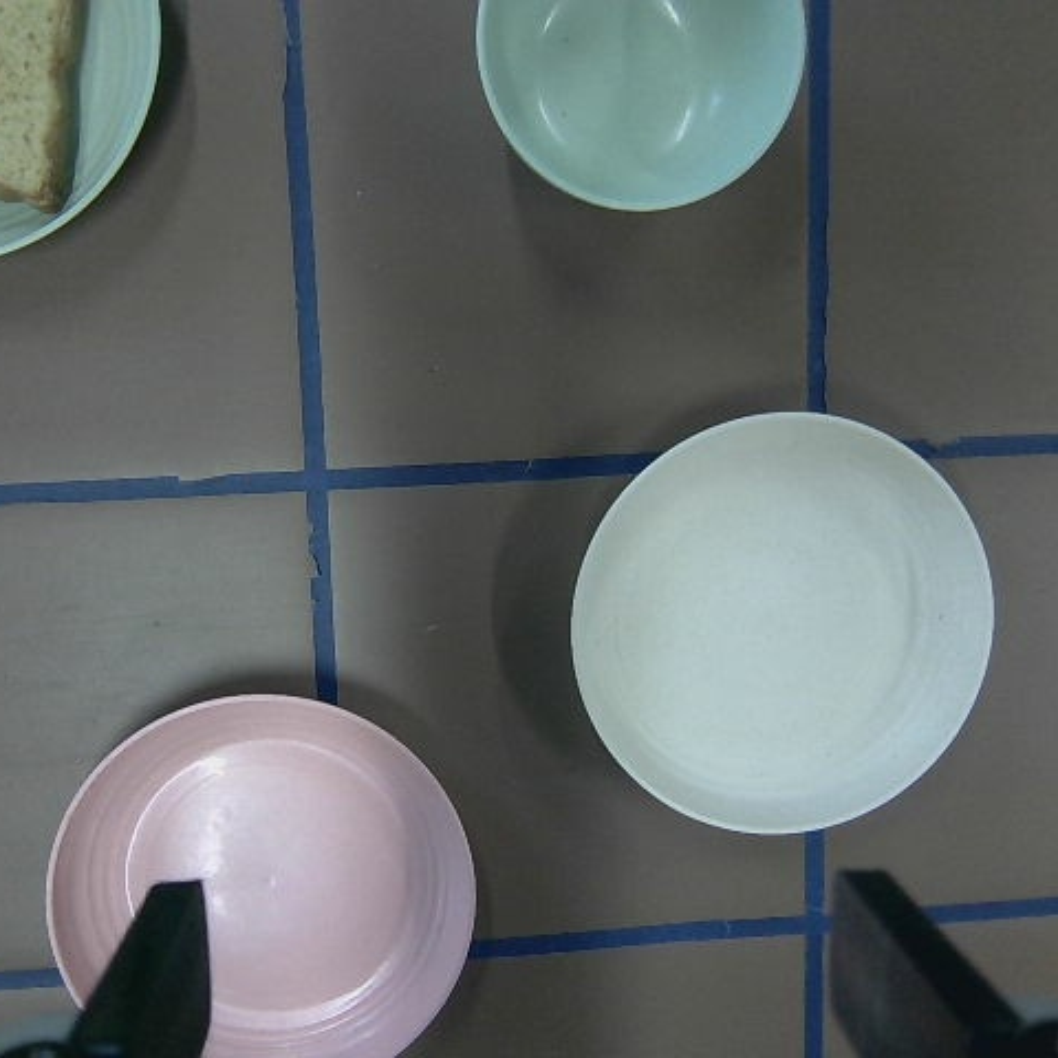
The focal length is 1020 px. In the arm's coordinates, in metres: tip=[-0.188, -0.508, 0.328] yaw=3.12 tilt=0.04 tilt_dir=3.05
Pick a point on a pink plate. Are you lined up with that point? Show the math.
Pink plate: at (322, 838)
Where the gripper would land: (428, 574)
Gap right in the picture ≈ -0.055 m
Gap up in the picture ≈ -0.132 m
Picture right, in the arm's axes = (cos(yaw), sin(yaw)) = (cos(3.12), sin(3.12)) = (-1.000, 0.022)
Picture up, in the arm's axes = (-sin(yaw), cos(yaw)) = (-0.022, -1.000)
Move = gap right × picture right + gap up × picture up = -0.055 × (-1.000, 0.022) + (-0.132) × (-0.022, -1.000) = (0.058, 0.131) m
Target = tip + move = (-0.188, -0.508) + (0.058, 0.131) = (-0.130, -0.377) m
Length of the move = √(0.058² + 0.131²) = 0.143 m
Lined up (within 0.02 m)? 0.143 ≥ 0.02, so no
